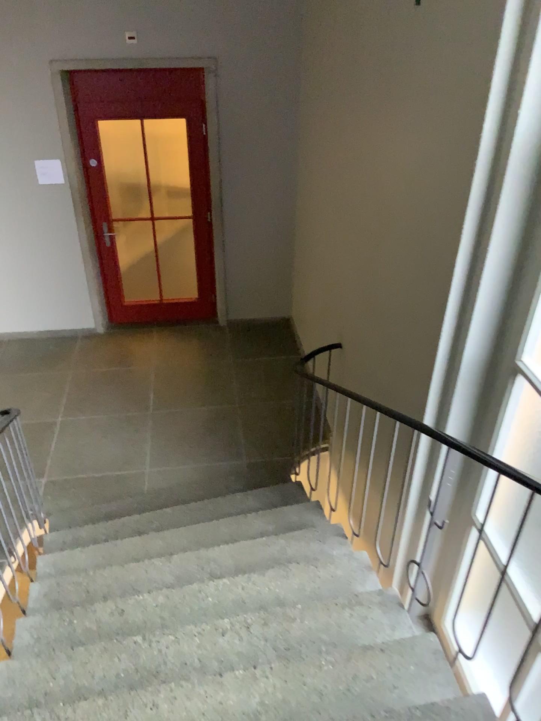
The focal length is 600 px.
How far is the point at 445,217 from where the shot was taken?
236 centimetres

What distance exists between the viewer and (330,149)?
163 inches

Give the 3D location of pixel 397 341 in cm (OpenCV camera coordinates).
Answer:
(65, -6, 306)

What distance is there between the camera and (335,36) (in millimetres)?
3805

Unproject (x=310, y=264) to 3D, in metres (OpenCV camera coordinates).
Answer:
(0.34, -0.73, 4.97)

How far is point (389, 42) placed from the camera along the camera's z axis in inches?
111

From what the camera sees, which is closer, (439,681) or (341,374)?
(439,681)

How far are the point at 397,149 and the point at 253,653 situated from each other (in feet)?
7.44

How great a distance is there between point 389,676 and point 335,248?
280cm

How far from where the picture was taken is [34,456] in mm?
4371

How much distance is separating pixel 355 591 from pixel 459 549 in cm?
60

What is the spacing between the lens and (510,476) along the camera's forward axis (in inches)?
84.1

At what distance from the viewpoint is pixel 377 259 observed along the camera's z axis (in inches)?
129

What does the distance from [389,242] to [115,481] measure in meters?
2.55

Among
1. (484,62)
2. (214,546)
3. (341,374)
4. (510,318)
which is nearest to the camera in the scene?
(484,62)

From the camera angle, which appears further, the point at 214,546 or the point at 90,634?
the point at 214,546

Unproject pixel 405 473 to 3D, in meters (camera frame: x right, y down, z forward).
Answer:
(0.61, 0.54, 2.69)

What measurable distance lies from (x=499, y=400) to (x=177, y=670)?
1638 mm

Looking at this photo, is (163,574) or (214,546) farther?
(214,546)

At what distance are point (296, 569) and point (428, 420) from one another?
0.98m

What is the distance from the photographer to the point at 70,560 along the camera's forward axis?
3.22 m

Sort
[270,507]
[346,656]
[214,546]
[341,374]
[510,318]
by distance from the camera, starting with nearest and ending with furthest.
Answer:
[346,656] → [510,318] → [214,546] → [270,507] → [341,374]

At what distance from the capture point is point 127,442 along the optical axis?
4.66m
